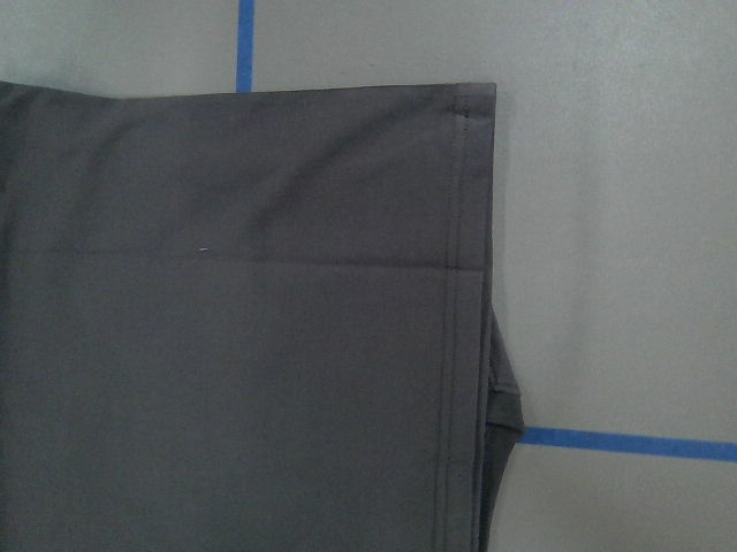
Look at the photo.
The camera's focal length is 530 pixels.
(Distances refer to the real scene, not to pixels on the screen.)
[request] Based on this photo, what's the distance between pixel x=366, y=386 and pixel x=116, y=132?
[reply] Around 22.2 centimeters.
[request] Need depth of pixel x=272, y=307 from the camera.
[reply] Around 31.4 centimeters.
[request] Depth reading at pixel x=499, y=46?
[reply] Around 29.5 centimeters.
